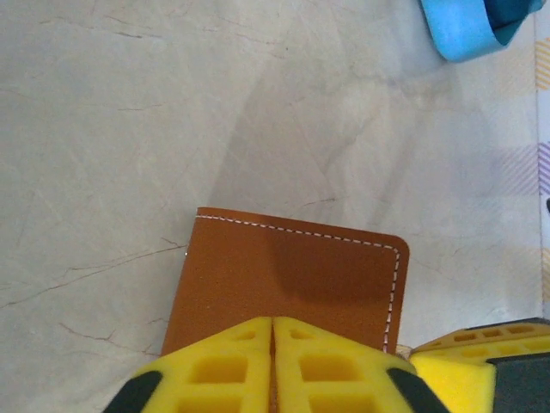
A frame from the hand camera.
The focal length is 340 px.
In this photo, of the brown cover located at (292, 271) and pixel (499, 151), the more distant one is pixel (499, 151).
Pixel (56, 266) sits 10.5 cm from the camera.
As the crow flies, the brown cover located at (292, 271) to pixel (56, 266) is 7.4 cm.
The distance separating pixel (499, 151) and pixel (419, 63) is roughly 19.9 cm.
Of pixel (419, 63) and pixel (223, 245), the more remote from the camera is pixel (419, 63).
